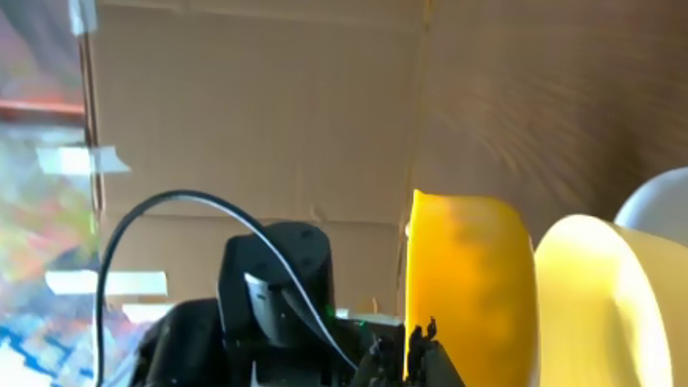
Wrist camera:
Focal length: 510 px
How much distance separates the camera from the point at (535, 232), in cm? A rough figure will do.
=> 45
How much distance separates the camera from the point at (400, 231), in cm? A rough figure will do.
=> 108
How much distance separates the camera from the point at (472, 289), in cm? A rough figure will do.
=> 11
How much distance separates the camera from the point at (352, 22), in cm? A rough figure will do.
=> 93
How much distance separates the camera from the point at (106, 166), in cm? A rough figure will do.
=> 99
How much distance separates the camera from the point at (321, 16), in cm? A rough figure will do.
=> 92
